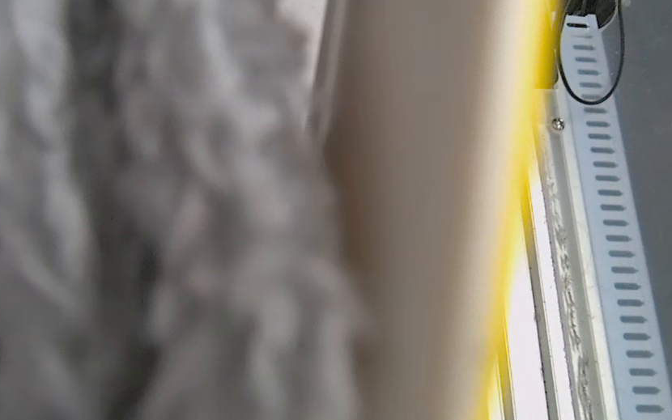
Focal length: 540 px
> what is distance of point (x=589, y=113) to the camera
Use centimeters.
45.5
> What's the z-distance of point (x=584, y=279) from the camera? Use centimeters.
41.2
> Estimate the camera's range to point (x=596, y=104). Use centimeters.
45.8
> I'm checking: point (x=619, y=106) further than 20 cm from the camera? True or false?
true
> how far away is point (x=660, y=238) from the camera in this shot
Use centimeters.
43.5
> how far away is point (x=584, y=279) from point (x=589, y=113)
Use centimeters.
12.5
